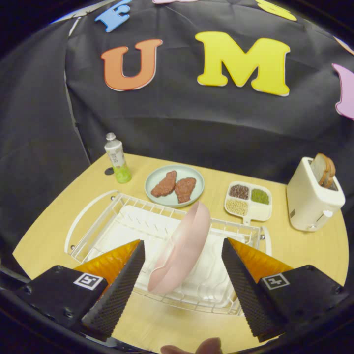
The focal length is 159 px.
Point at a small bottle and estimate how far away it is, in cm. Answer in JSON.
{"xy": [117, 157], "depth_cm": 49.0}
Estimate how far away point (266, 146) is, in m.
0.55
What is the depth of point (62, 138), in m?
0.63
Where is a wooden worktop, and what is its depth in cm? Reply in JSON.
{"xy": [309, 246], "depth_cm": 33.8}
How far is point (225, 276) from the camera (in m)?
0.30
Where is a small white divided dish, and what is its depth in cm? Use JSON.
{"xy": [250, 200], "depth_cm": 49.2}
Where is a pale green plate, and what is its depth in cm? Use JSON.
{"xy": [156, 179], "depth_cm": 58.4}
